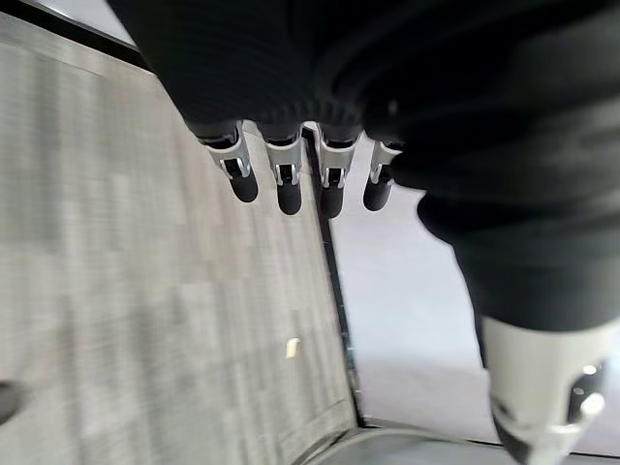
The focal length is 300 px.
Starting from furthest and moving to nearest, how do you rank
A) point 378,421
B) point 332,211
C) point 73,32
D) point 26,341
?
1. point 378,421
2. point 73,32
3. point 26,341
4. point 332,211

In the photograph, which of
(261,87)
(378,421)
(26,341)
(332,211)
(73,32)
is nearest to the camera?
(261,87)

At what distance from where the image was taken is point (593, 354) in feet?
0.23

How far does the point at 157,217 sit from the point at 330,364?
69.1 cm

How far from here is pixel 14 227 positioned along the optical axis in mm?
493

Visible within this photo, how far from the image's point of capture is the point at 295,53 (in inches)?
2.37

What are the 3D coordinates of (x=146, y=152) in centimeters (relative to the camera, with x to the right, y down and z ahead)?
(-37.9, -21.8, 67.7)

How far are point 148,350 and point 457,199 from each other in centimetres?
68.1

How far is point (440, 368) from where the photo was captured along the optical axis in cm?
92.9

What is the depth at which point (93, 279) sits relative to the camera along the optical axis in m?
0.56

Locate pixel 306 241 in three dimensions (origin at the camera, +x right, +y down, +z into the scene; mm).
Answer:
(-35, -29, 1021)

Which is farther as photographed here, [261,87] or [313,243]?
[313,243]

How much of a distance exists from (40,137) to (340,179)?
653 mm

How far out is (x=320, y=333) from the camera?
0.99m

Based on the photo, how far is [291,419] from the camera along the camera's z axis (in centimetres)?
84.3

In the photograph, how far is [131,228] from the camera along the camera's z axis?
627 mm

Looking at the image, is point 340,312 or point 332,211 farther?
point 340,312

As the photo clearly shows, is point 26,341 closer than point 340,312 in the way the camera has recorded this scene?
Yes

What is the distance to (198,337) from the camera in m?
0.68

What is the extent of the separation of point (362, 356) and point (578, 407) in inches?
42.75

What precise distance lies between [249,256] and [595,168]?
820mm

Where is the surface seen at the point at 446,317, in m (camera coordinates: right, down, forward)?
(0.392, 0.204, 0.922)

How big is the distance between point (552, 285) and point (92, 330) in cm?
67.0
